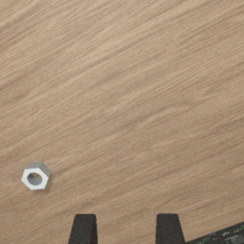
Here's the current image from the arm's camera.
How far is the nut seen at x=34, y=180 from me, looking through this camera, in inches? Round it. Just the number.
17

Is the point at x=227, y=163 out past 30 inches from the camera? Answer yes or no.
no

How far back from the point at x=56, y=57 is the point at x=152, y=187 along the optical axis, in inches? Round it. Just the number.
3

